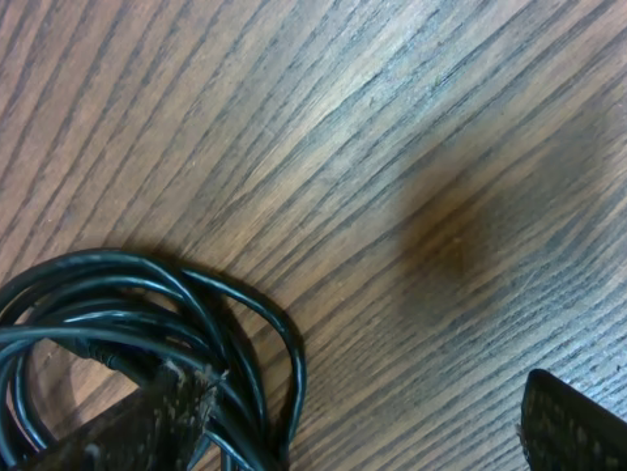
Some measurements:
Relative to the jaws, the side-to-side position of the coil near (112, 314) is 7.7 centimeters to the left.
